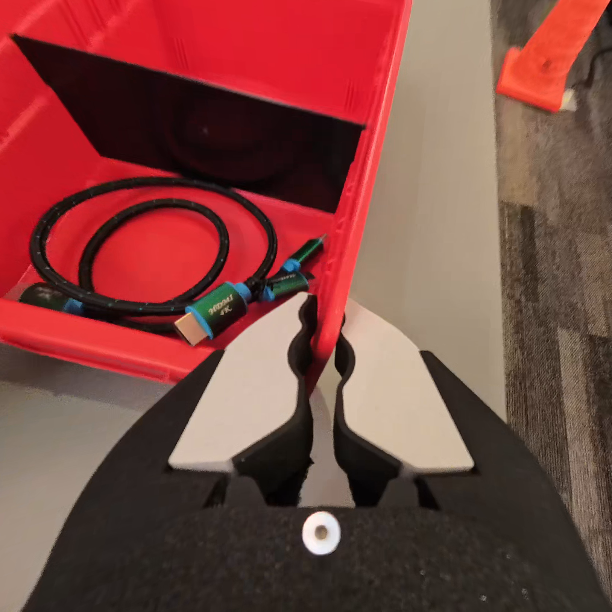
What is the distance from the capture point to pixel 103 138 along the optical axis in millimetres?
229

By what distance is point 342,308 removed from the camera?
10.7 centimetres

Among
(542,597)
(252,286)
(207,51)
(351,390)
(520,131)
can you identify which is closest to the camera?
(542,597)

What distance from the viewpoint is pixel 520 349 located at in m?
0.921

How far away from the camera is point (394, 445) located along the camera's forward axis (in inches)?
2.52

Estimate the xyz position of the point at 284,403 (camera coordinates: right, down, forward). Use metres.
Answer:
(-0.005, 0.025, 0.075)

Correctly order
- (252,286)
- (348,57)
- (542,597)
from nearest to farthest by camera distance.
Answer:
1. (542,597)
2. (252,286)
3. (348,57)

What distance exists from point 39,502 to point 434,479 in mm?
212

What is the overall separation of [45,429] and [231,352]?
6.46 inches

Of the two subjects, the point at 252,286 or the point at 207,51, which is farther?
the point at 207,51

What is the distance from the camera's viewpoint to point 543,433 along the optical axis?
824 millimetres

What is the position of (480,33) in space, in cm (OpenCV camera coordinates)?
(20.3, -31.4, 35.9)

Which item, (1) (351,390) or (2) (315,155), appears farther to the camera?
(2) (315,155)

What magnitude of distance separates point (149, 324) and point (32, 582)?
0.139 m

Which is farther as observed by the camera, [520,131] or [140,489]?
[520,131]

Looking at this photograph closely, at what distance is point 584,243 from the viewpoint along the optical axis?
3.580ft

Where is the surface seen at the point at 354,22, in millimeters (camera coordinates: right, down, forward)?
(37, -209, 236)

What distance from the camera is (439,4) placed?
0.375 m

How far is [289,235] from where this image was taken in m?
0.229

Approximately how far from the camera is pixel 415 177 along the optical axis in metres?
0.269

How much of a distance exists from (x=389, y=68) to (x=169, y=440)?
0.599 feet

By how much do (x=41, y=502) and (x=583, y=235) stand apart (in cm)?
156.7

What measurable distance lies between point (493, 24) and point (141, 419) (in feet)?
7.697
